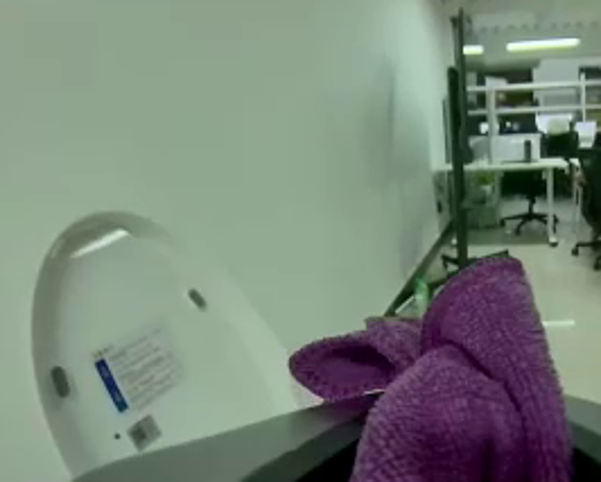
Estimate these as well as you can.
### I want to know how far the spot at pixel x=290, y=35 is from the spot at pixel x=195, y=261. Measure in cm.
87.5 centimetres

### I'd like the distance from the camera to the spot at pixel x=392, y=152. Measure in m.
1.935 metres

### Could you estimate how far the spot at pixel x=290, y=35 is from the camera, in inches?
43.7 inches

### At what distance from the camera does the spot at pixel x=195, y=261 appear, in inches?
24.9 inches

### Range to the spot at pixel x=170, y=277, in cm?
60.5 centimetres

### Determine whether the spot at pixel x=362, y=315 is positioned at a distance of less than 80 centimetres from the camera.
nope

